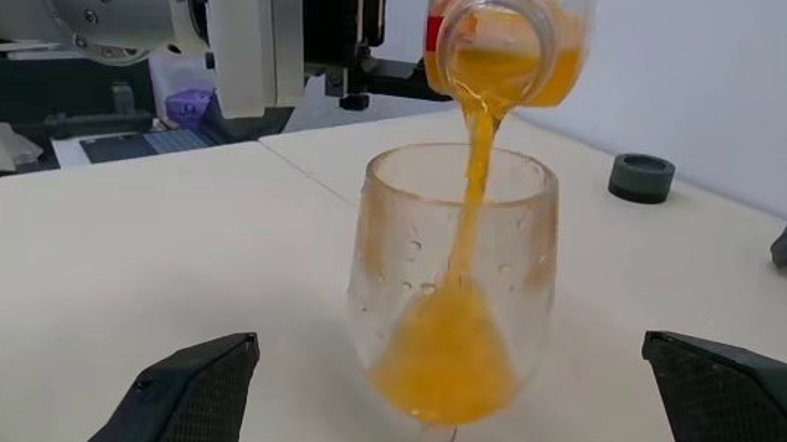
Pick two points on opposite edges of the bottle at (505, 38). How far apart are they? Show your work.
True size ≈ 5.7 cm
Opposite edges: (425, 44), (589, 33)
Apparent size = √((589 - 425)² + (44 - 33)²) = 164 px
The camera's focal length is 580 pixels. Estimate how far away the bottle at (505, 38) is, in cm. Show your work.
Distance = focal length × true size / apparent size = 580 × 5.7 / 164 = 20.2 cm
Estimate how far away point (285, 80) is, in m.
0.217
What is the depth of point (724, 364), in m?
0.081
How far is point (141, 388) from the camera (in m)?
0.075
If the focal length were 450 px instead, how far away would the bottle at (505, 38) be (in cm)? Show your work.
Distance = focal length × true size / apparent size = 450 × 5.7 / 164 = 15.6 cm
